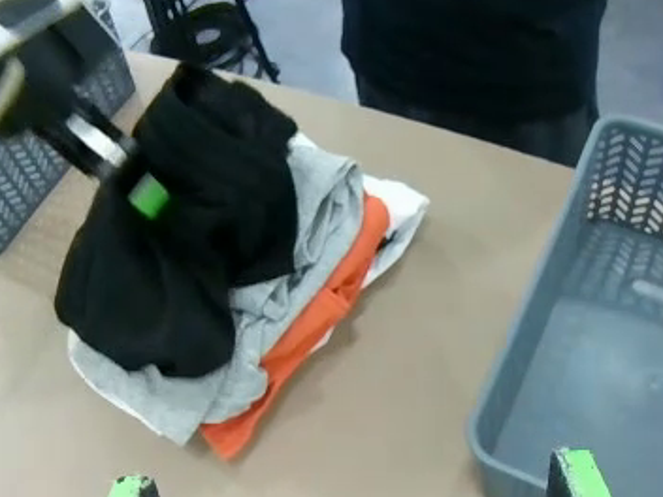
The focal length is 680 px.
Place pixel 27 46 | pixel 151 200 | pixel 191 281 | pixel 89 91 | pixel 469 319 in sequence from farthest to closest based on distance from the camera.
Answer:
pixel 89 91, pixel 469 319, pixel 191 281, pixel 151 200, pixel 27 46

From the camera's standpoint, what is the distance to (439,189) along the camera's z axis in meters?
0.65

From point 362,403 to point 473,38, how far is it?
432 mm

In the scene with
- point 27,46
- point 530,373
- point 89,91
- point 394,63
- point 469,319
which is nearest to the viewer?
point 27,46

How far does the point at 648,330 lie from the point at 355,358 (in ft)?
0.82

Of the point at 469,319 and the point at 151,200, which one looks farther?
the point at 469,319

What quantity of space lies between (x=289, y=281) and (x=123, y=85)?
16.86 inches

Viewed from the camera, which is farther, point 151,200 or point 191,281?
point 191,281

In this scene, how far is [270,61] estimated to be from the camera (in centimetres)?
217.9

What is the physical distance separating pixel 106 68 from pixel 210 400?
0.45 metres

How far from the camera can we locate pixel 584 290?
56.1cm

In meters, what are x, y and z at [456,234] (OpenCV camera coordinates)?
(0.113, -0.013, 0.617)

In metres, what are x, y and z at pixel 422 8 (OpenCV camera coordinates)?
(0.098, -0.270, 0.734)

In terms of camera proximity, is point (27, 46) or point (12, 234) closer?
point (27, 46)

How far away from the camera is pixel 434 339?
561 millimetres

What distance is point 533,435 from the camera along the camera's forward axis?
1.629ft

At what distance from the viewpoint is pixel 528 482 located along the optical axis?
36.7 centimetres

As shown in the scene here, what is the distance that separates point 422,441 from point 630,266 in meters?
0.24

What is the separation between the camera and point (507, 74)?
763 mm

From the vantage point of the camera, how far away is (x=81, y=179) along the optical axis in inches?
29.18

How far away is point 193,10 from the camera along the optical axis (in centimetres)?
234.2

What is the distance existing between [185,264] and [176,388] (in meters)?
0.11

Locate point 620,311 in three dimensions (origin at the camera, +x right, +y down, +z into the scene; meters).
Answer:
(0.243, 0.051, 0.543)
